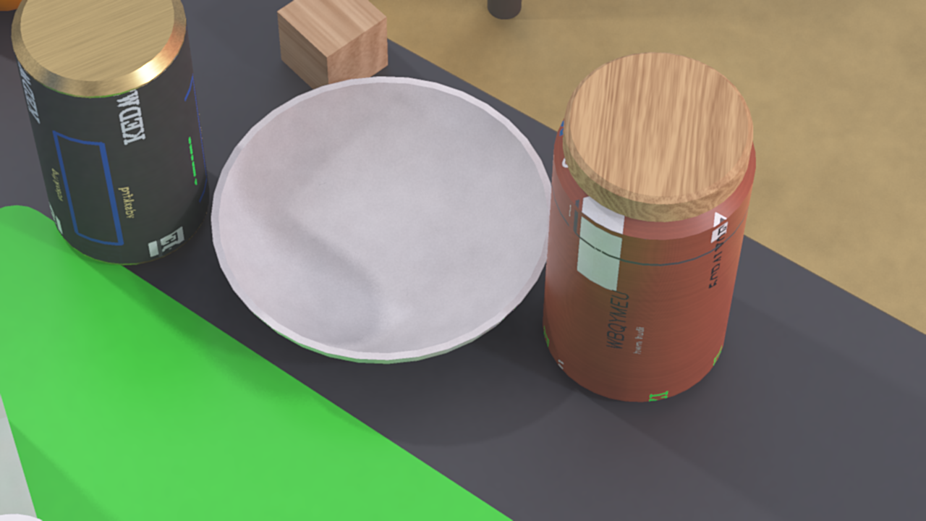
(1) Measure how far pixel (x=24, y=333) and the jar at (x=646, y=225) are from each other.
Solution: approx 27.3 centimetres
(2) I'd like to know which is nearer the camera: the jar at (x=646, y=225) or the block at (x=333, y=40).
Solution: The closer one is the jar.
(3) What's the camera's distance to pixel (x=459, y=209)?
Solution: Close to 102.1 centimetres.
